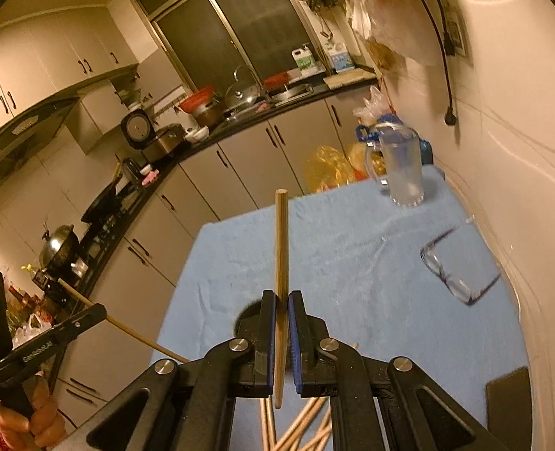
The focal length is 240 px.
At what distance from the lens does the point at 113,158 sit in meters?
1.57

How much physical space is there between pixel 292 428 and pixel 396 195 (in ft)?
1.54

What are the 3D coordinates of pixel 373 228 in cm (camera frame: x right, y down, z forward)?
(19.4, 0.4, 46.0)

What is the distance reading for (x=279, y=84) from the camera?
1632 millimetres

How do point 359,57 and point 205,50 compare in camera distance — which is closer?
point 359,57

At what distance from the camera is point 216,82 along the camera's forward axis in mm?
1723

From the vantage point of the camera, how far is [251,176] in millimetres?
1636

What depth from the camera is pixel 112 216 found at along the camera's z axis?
1.22 meters

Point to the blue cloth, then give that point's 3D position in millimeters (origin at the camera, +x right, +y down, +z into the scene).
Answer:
(361,270), at (148, 78, 402)

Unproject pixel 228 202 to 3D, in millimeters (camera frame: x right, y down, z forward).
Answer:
(-377, -174, 1810)

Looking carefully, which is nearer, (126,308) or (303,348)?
(303,348)

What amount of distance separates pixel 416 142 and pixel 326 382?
17.39 inches

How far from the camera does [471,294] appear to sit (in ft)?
0.88

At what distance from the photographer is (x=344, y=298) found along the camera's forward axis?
376mm

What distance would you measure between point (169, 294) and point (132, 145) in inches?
44.68

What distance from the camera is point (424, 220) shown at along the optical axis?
41.2 centimetres

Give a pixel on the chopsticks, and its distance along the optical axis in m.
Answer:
[297,429], 0.235 m

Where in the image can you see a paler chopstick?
(281, 262)

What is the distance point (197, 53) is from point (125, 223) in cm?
150.7

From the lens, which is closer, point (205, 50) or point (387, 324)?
point (387, 324)
